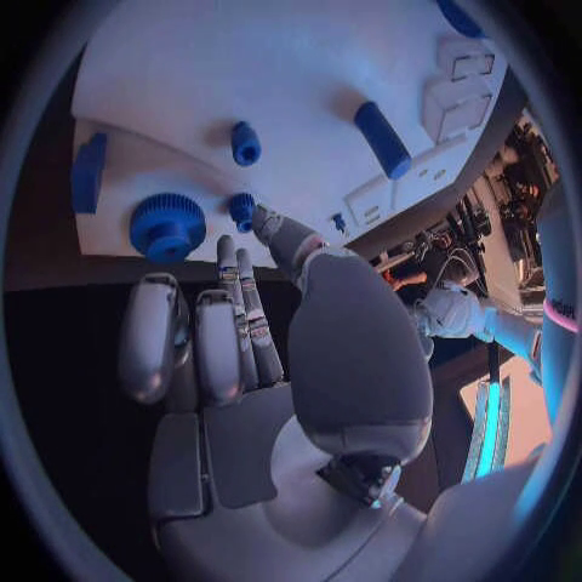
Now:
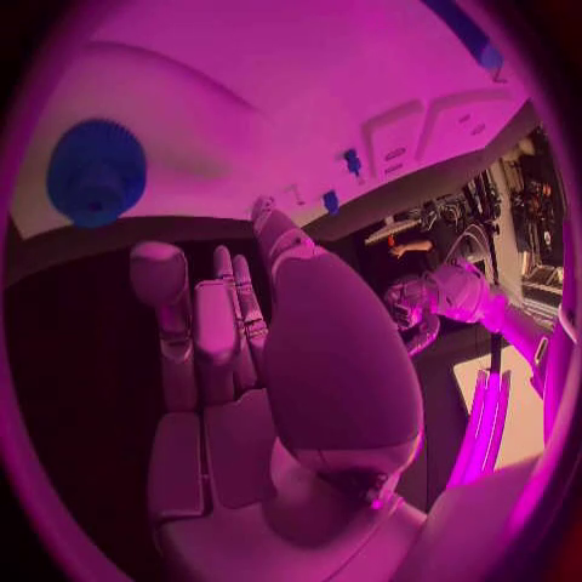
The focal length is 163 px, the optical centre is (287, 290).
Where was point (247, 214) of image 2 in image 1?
[260, 263]
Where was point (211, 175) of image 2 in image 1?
[240, 237]
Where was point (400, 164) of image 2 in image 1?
[377, 216]
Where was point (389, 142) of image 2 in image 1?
[365, 205]
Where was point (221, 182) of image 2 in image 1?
[246, 242]
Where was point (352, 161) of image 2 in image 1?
[338, 222]
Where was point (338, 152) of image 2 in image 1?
[328, 217]
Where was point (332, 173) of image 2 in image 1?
[325, 231]
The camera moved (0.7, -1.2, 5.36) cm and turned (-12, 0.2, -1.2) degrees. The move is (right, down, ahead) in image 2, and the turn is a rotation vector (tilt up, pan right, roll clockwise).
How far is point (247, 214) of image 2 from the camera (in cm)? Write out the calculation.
Same point in image 1: (260, 263)
Lens distortion: too large to triangulate
Depth ≈ 19.1 cm
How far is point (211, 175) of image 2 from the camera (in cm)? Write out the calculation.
Same point in image 1: (240, 237)
Lens distortion: too large to triangulate
Depth ≈ 10.4 cm
